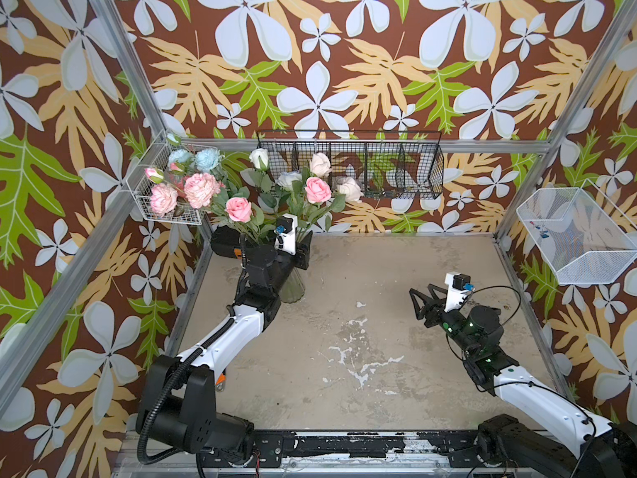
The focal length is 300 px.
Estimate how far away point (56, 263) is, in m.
0.580
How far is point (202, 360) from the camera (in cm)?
46.4
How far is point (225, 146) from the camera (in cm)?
94.2
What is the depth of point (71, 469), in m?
0.613
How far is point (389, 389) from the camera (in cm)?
85.7
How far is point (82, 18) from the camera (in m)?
0.654
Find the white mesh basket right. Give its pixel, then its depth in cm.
(583, 240), 83.4 cm
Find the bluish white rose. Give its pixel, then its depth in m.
(285, 179), 0.814 m
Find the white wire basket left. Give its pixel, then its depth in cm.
(173, 183), 63.2 cm
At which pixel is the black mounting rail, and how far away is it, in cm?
(261, 448), 75.4 cm
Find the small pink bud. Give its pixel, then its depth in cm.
(154, 174), 58.3 cm
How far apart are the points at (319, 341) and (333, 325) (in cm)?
6.7
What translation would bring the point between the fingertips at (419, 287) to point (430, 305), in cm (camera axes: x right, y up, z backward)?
0.1, -3.4, 9.3
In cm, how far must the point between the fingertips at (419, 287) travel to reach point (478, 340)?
20.9
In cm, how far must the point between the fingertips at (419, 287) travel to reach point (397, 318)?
22.2
